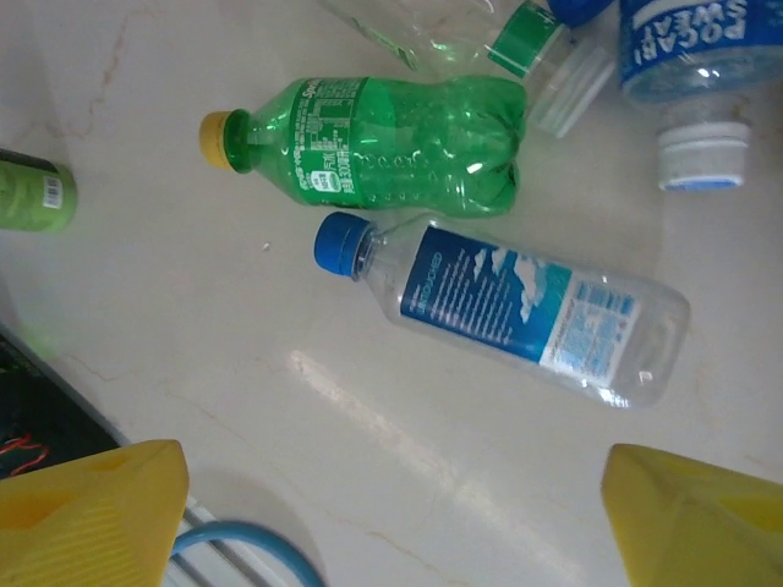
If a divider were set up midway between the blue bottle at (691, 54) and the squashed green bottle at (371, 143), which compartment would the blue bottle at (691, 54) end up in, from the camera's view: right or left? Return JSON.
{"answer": "right"}
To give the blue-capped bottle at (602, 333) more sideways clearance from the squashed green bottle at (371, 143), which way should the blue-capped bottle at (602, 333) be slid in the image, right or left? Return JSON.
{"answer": "right"}
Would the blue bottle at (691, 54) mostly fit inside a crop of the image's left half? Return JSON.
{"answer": "no"}
